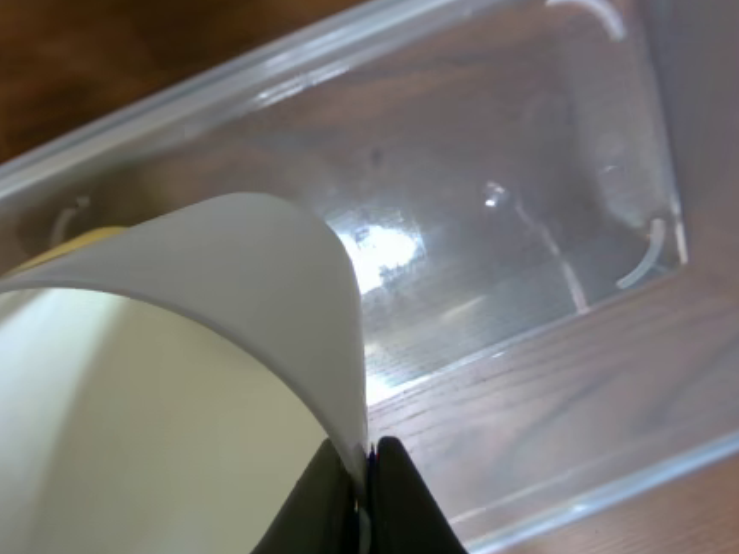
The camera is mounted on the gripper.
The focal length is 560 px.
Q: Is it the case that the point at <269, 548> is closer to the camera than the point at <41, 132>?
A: Yes.
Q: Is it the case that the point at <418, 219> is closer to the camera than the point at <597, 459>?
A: Yes.
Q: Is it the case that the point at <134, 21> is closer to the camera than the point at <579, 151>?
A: Yes.
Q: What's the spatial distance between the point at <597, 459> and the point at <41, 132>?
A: 332 mm.
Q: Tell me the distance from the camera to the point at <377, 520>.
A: 69 mm.
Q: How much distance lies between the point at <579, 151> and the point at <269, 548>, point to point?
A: 243 mm.
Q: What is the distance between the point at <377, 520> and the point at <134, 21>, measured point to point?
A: 218 mm.
